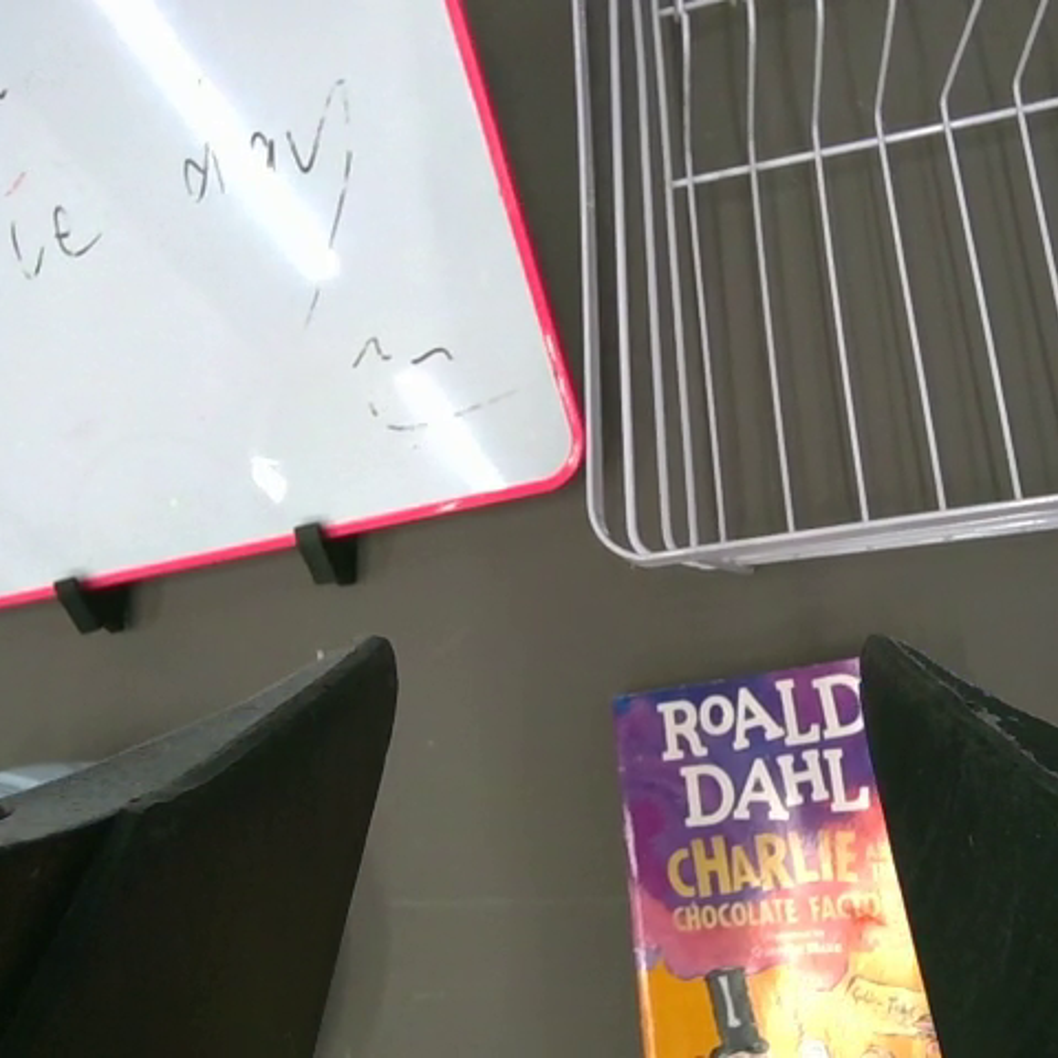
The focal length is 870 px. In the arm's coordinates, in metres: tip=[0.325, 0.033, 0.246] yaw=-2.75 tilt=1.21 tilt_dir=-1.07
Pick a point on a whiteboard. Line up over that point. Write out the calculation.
Whiteboard: at (243, 298)
Where the gripper would land: (781, 752)
Offset right in the image ≈ -0.218 m
Offset up in the image ≈ 0.193 m
Image right, in the arm's axes = (cos(yaw), sin(yaw)) = (cos(-2.75), sin(-2.75)) = (-0.924, -0.382)
Image up, in the arm's axes = (-sin(yaw), cos(yaw)) = (0.382, -0.924)
Move = offset right · image right + offset up · image up = -0.218 · (-0.924, -0.382) + 0.193 · (0.382, -0.924) = (0.275, -0.095) m
Target = tip + move = (0.325, 0.033) + (0.275, -0.095) = (0.600, -0.062) m
Length of the move = √(0.275² + (-0.095)²) = 0.291 m
Lined up to begin with (within 0.02 m)? 0.291 ≥ 0.02, so no
